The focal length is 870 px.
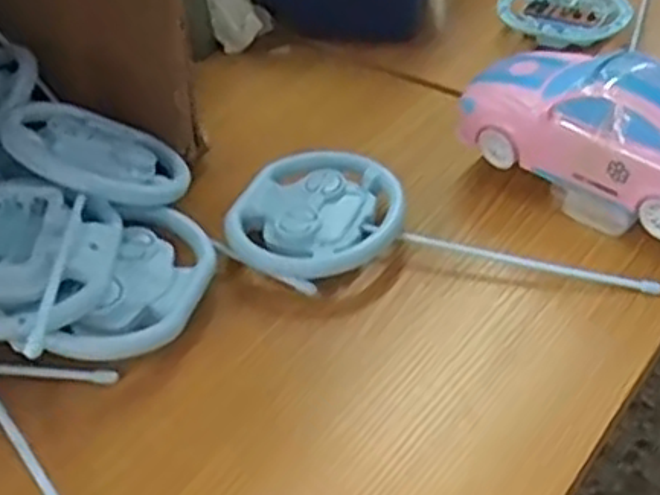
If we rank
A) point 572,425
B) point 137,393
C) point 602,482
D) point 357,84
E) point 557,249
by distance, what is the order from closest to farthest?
point 572,425 < point 137,393 < point 557,249 < point 357,84 < point 602,482

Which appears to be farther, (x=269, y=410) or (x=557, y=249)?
(x=557, y=249)

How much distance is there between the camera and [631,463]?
1.186 m

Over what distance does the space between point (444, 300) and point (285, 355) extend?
9.3cm

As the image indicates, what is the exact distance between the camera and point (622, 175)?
0.454m

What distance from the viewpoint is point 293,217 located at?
508 millimetres

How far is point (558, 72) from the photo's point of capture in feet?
1.565

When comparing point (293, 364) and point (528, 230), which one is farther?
point (528, 230)

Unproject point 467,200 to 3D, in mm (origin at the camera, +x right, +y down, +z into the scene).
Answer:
(88, -30, 548)

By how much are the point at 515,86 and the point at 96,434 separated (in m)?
0.292

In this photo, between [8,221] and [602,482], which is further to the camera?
[602,482]

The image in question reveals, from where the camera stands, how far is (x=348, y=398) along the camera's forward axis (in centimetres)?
44.9

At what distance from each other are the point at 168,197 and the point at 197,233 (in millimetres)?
31

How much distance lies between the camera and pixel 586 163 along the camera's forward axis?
1.537ft

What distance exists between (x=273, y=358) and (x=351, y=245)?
79mm

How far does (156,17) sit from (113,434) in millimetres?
243

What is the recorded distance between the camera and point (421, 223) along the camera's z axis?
570mm

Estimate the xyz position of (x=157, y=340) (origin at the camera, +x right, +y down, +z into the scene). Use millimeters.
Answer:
(-87, 48, 470)

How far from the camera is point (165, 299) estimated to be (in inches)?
18.84

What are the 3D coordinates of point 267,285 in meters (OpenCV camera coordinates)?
(-0.034, 0.021, 0.504)

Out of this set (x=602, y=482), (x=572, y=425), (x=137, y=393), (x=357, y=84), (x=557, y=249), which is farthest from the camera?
(x=602, y=482)

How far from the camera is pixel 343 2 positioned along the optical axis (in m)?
0.654

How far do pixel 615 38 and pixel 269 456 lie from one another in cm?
40.4
